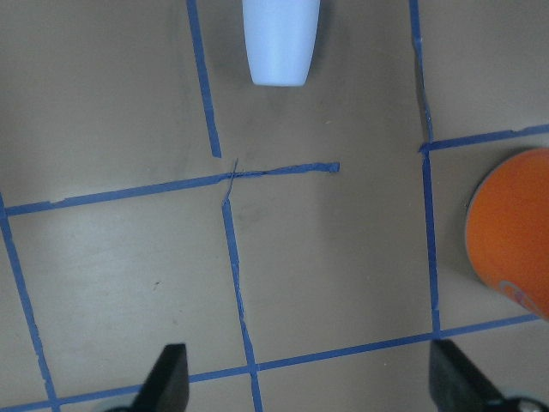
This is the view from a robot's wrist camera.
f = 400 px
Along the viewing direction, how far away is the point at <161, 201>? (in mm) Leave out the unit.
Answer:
448
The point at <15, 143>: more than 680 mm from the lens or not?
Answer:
No.
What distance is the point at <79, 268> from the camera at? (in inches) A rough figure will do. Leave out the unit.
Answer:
18
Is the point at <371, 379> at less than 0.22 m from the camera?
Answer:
No.
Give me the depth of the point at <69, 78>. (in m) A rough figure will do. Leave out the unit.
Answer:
0.42
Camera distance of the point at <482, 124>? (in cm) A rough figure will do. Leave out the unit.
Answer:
46
